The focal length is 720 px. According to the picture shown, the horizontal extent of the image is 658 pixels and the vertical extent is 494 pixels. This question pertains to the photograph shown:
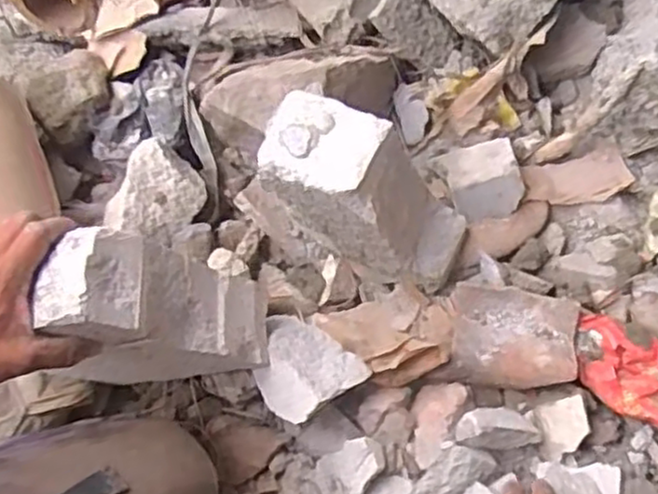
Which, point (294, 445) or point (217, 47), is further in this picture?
point (217, 47)

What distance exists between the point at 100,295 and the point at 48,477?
143 millimetres

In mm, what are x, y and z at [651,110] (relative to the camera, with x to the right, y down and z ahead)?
(326, -138, 705)

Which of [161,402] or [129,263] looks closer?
[129,263]

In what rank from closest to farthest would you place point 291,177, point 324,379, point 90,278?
point 90,278 → point 291,177 → point 324,379

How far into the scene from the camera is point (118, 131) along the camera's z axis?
815 millimetres

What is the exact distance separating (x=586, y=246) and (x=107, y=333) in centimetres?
47.0

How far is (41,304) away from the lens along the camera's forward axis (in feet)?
1.73

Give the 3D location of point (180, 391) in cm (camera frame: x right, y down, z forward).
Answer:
(-14.7, 14.4, 73.3)

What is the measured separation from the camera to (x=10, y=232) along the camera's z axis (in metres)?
0.55

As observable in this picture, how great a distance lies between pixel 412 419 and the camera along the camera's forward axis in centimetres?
67.2

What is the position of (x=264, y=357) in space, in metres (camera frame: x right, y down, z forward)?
(-0.058, 0.100, 0.661)

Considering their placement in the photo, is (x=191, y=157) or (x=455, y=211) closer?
(x=455, y=211)

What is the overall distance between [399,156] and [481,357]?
0.20 metres

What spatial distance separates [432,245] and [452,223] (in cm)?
3.7

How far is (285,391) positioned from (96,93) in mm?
402

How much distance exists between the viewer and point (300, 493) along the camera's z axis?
694mm

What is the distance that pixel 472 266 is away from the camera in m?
0.72

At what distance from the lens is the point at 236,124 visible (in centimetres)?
75.1

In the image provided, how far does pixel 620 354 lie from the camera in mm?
655

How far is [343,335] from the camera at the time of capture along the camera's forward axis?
696 mm

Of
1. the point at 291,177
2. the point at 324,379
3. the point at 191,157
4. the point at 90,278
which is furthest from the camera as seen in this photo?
the point at 191,157

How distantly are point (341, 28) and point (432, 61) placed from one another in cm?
11.3
